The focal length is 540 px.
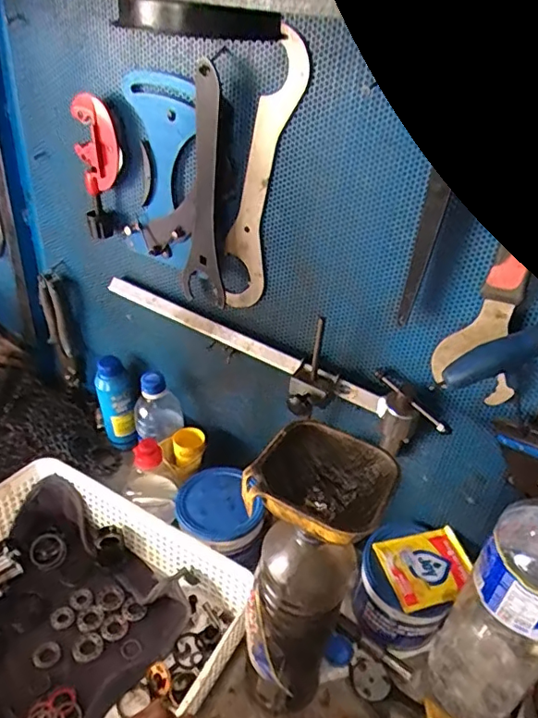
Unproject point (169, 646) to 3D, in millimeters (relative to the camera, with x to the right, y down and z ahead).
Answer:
(-104, 300, 564)

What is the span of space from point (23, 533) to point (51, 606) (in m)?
0.104

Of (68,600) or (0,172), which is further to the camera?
(0,172)

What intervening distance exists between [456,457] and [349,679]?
25.6cm

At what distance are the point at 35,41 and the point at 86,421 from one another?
1.591ft

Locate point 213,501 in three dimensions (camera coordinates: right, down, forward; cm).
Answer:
(-6.4, 16.7, 63.0)

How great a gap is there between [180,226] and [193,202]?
0.118 feet

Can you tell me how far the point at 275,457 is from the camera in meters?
0.430

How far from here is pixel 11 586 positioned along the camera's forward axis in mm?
601

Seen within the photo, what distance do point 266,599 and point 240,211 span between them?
14.30 inches

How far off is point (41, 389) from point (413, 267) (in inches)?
23.12

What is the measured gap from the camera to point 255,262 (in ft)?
1.855

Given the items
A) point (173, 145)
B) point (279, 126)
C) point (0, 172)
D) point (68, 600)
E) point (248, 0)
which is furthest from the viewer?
point (0, 172)

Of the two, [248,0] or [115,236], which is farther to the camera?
[115,236]

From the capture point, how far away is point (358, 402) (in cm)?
55.4

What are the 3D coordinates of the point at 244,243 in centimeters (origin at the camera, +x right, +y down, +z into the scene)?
(-2.5, -11.9, 56.0)

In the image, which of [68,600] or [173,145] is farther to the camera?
[68,600]

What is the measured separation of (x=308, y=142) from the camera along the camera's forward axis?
492 mm

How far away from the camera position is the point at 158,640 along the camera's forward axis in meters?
0.566

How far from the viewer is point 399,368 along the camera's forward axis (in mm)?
548

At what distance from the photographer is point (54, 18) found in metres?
0.547

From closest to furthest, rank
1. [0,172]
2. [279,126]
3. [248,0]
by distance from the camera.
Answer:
1. [248,0]
2. [279,126]
3. [0,172]

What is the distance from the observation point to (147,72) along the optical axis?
525 mm
